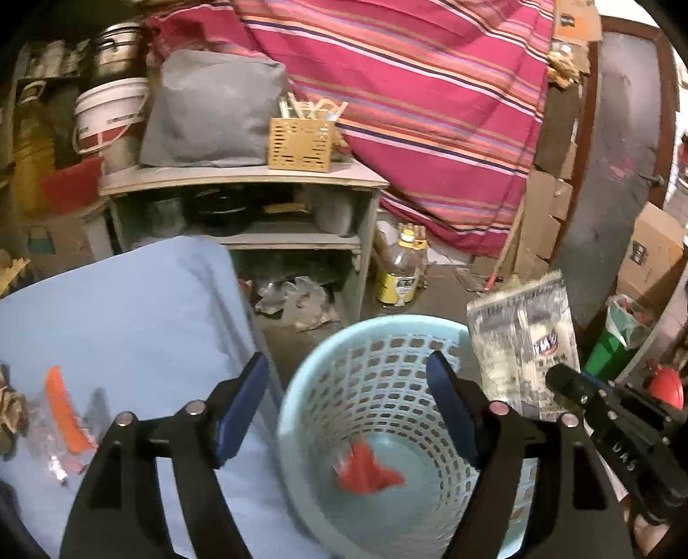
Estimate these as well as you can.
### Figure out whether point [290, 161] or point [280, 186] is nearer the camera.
point [290, 161]

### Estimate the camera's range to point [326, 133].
about 0.57 m

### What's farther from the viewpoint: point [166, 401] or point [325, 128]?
point [325, 128]

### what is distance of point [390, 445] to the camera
about 0.35 m

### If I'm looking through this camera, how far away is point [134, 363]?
about 0.19 m

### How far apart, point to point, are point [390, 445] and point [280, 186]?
about 0.76 m

